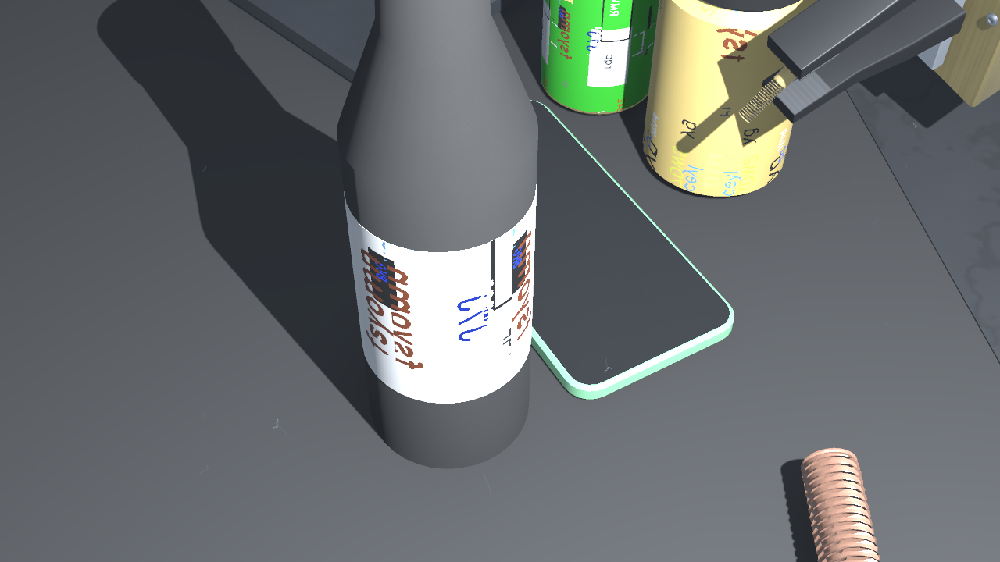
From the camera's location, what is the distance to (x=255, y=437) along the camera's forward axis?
47.2 cm

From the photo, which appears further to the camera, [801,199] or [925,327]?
[801,199]

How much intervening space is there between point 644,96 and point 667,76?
0.242 feet

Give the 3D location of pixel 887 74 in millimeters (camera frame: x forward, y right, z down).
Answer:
(613, 186, -100)

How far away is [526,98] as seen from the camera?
37.4cm

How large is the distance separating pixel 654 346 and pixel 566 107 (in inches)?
6.05

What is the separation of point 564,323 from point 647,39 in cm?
14.8

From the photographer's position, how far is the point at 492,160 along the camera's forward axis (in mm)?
360

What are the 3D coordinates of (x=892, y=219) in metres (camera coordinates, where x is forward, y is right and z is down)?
(0.549, 0.169, -0.026)

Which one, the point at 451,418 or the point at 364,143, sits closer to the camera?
the point at 364,143

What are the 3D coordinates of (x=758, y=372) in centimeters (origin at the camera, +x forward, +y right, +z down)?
(49.3, 10.0, 3.6)

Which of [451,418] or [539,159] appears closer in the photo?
[451,418]

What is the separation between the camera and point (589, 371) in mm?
483

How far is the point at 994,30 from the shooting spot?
18.74 inches

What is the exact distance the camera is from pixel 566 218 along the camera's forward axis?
0.54m

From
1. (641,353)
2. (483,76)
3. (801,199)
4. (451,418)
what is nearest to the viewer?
(483,76)

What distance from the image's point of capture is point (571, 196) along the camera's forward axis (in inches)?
21.49

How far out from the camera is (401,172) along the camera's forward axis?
0.36 m

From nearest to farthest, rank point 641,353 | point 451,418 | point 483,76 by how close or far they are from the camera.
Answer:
point 483,76
point 451,418
point 641,353

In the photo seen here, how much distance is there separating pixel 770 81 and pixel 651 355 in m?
0.11

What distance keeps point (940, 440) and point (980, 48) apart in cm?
15.2

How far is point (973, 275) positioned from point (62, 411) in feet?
1.20

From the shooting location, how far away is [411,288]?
39.1 centimetres
